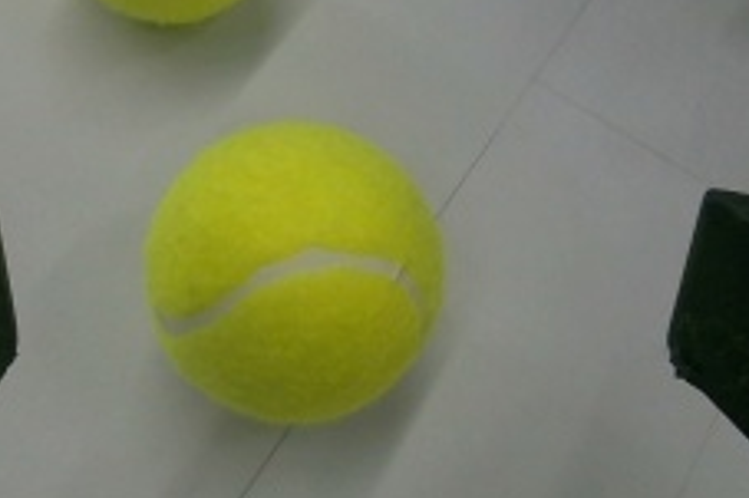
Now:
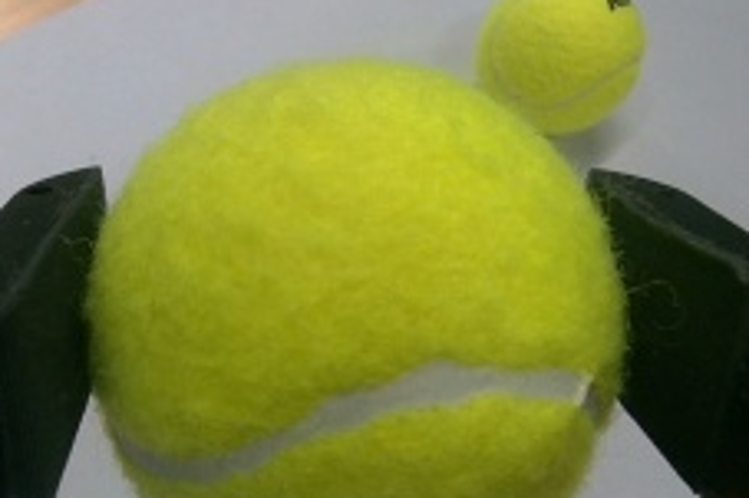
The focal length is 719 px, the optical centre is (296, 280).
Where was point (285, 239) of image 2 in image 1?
moved
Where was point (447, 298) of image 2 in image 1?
moved
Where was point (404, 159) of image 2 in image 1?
moved
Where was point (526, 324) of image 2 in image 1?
moved
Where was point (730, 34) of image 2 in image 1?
out of view
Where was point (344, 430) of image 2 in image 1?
moved
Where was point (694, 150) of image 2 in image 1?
[400, 2]
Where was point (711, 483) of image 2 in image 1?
on the gripper
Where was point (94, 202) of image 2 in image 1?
on the gripper
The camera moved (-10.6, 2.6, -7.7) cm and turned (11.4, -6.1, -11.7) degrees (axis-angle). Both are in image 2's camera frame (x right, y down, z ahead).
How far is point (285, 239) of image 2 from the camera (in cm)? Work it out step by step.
In image 1: it moved, so can't triangulate
Estimated depth ≈ 7.7 cm
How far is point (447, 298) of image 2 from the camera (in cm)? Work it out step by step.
In image 1: it moved, so can't triangulate
Estimated depth ≈ 7.5 cm
